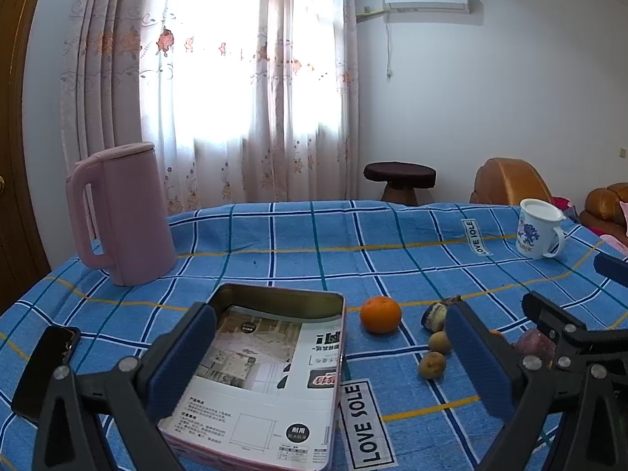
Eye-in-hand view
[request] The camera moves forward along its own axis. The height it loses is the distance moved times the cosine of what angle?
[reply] 66°
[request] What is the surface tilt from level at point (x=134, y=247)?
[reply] 84°
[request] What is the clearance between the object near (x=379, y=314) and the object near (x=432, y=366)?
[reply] 5.8 cm
